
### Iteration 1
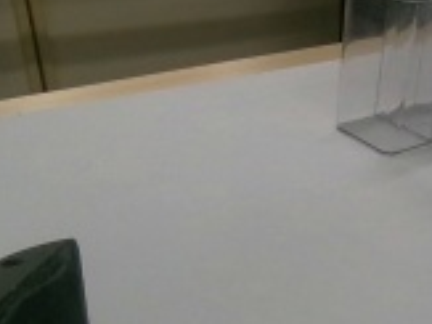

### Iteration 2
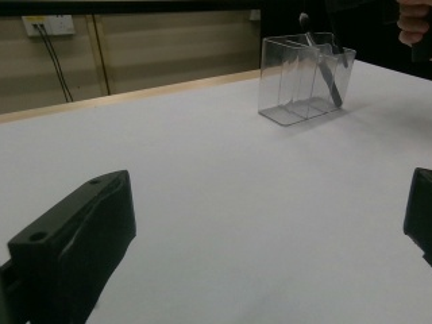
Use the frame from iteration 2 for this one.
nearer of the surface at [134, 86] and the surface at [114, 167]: The surface at [114, 167].
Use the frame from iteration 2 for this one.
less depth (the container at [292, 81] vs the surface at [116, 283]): The surface at [116, 283].
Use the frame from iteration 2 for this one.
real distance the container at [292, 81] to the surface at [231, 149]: 11.2 centimetres.
